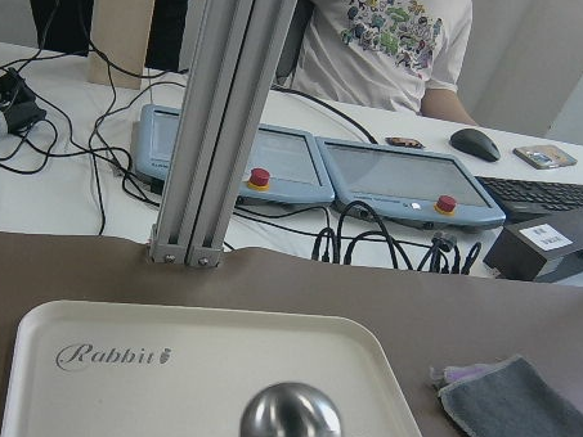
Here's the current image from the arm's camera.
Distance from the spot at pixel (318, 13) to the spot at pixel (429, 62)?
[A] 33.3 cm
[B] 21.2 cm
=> [A] 33.3 cm
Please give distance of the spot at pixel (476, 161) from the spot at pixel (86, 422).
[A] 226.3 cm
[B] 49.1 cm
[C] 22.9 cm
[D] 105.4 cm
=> [D] 105.4 cm
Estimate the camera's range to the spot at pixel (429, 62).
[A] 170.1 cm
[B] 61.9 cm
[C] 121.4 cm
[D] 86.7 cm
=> [A] 170.1 cm
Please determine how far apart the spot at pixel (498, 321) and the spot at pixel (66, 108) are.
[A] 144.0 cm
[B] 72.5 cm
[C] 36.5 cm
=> [B] 72.5 cm
